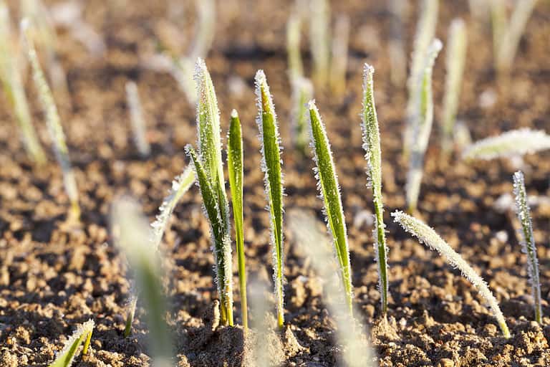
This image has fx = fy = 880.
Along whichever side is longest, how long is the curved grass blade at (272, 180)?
7.8 cm
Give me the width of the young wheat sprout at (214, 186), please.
0.8 cm
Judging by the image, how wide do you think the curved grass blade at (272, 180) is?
0.5 cm
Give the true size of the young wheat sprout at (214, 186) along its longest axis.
8.3 cm
